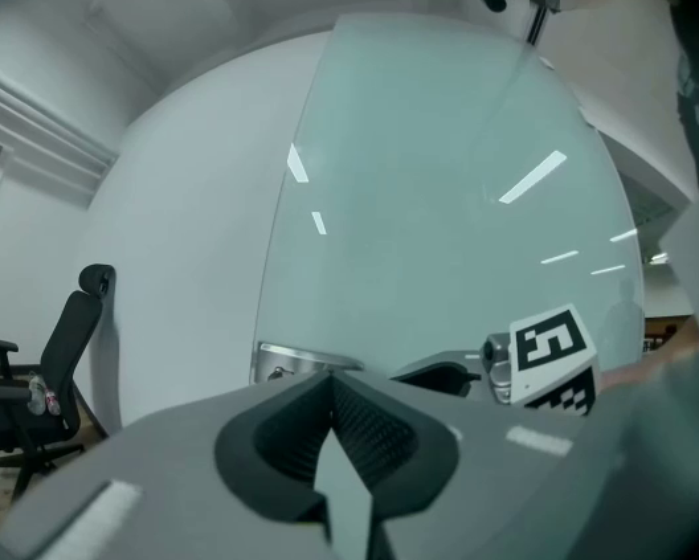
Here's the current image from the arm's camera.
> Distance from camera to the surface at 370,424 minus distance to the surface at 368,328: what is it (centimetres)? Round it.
about -24 cm
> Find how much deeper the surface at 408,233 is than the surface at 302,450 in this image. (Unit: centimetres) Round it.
about 26 cm
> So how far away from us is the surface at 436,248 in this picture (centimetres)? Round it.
about 32 cm
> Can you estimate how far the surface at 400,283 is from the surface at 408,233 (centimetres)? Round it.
about 9 cm
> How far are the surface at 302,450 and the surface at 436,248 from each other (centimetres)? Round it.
about 33 cm
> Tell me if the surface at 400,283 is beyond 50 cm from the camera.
no
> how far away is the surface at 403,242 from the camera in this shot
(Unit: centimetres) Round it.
about 33 cm
